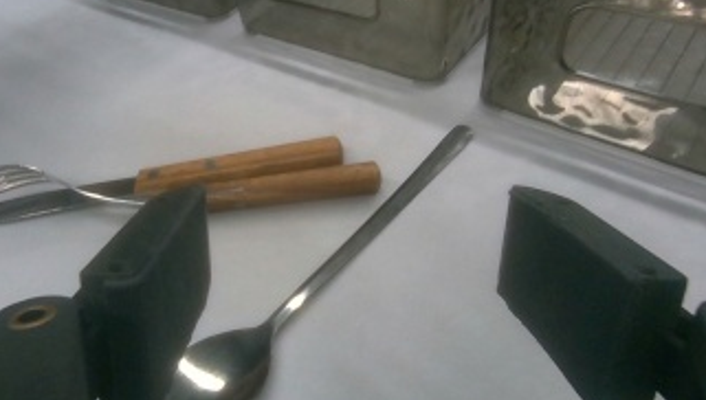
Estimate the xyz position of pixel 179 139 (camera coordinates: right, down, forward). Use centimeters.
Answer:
(-9.4, -3.3, 25.0)

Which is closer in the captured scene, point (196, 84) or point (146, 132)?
point (146, 132)

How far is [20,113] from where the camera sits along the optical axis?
0.279 m

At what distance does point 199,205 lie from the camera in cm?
8.9

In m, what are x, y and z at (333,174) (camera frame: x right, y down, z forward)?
(-0.009, -0.011, 0.202)

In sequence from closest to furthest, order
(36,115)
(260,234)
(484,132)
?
1. (260,234)
2. (484,132)
3. (36,115)

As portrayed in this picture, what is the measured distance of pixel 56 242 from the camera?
0.207 metres

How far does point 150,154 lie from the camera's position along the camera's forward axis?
0.797 ft

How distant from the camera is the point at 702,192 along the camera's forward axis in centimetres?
19.9

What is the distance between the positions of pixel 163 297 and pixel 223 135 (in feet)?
0.620

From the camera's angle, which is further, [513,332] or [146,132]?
[146,132]

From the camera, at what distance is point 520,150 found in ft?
0.735

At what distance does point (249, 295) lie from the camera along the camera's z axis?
183 millimetres

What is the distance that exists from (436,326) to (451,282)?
19mm

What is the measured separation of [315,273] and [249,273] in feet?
0.088

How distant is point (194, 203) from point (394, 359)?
10.1 cm

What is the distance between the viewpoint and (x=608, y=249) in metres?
0.076

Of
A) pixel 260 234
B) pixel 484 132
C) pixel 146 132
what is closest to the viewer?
pixel 260 234

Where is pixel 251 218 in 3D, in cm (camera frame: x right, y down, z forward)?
(-4.5, 0.8, 20.8)

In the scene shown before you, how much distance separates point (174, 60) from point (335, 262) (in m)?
0.200

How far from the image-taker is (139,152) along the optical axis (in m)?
0.244

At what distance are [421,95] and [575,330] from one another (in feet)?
0.630

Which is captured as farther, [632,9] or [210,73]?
[210,73]
